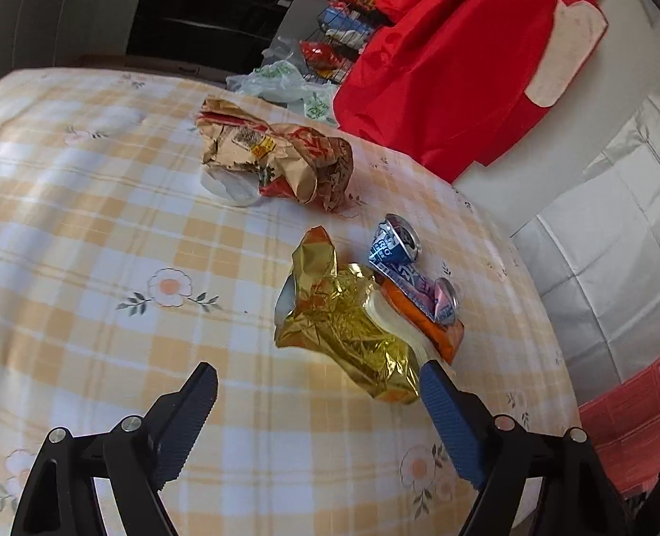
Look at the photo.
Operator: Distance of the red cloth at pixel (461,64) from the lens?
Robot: 13.7 inches
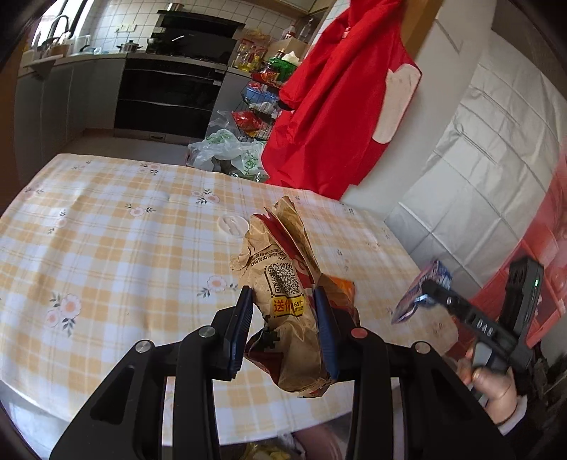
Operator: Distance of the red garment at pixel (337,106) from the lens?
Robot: 19.9 inches
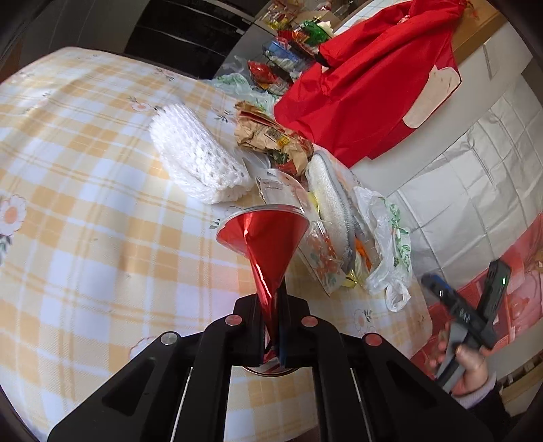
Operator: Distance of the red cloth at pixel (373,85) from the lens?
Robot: 16.1 inches
